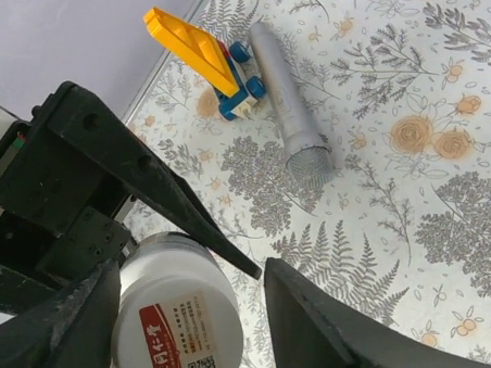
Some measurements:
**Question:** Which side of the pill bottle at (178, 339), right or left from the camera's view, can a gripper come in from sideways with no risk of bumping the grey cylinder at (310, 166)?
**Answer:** Left.

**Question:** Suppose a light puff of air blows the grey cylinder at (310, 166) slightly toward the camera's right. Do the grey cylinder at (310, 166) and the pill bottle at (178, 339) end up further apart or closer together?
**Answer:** Further apart.

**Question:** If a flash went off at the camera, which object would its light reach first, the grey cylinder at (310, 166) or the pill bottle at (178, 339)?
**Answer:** The pill bottle.

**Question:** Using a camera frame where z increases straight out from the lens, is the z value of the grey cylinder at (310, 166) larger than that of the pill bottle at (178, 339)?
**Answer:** Yes.

